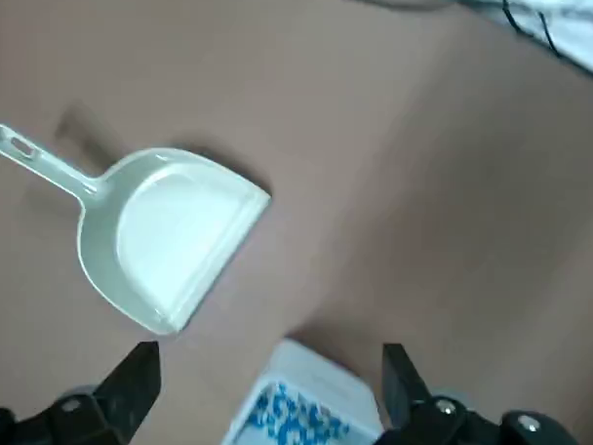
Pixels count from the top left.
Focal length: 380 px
1. Point (147, 344) — depth? (in inches) Return JSON.
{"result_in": 5.3}
2. Give the depth of point (244, 355) relative to the camera. (in inches) Return JSON.
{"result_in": 19.8}
3. what depth is point (364, 199) at
(in inches) Return JSON.
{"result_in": 18.9}
4. Please compute the straight-line distance between point (147, 344) and point (438, 353). (in inches) Return JSON.
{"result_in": 17.3}
5. Estimate depth: point (438, 353). (in inches) Return JSON.
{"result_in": 19.1}
